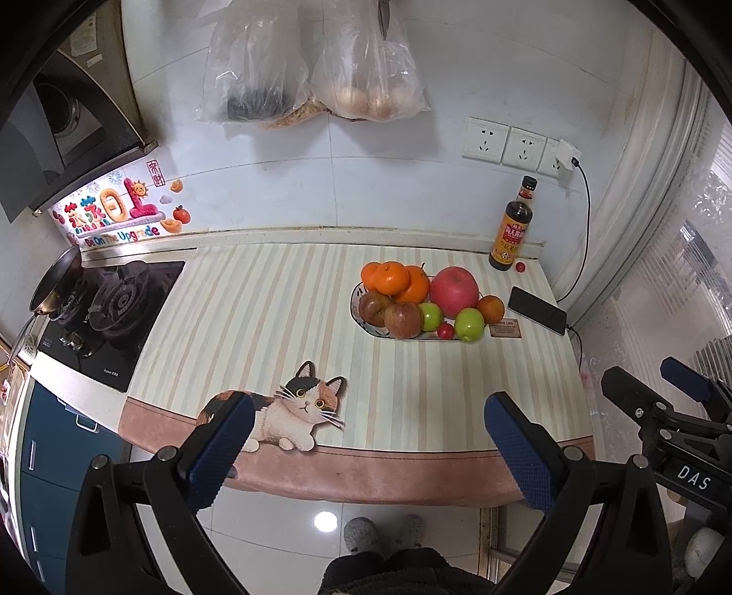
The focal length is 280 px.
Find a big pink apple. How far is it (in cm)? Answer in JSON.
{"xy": [453, 290], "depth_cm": 49.6}
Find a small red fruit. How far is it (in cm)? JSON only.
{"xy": [446, 331], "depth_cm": 48.4}
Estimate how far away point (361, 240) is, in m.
0.679
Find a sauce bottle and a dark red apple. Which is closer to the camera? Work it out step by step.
Sauce bottle: at (517, 218), depth: about 52.1 cm
Dark red apple: at (402, 319), depth: about 45.8 cm
Comparison: 45.8 < 52.1
Closer to the camera: dark red apple
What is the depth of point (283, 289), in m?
0.602
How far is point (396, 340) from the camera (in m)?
0.527
